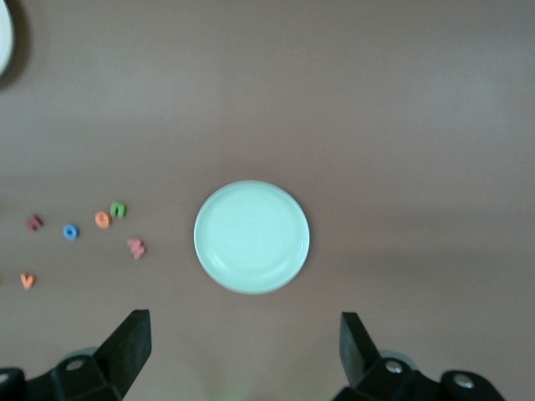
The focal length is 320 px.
6.8 in forward along the gripper axis — would that still leave it short of the round pale mint-green plate at (252, 236)? (yes/no)
Yes.
